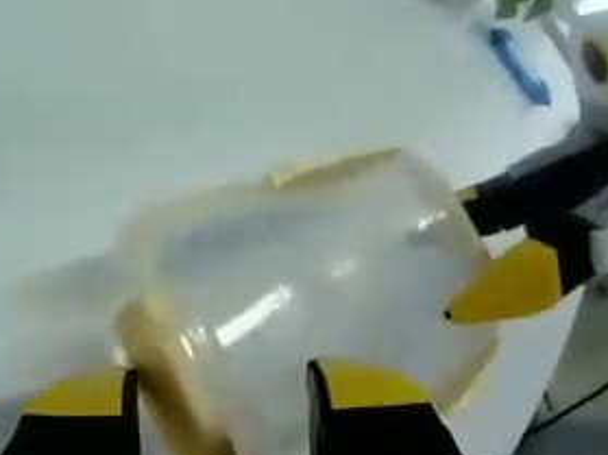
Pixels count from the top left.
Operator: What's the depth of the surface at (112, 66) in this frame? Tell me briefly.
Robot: About 8.9 inches.
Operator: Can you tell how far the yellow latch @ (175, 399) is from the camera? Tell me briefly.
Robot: It's about 4.4 inches away.
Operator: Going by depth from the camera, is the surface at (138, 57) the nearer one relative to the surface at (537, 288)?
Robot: no
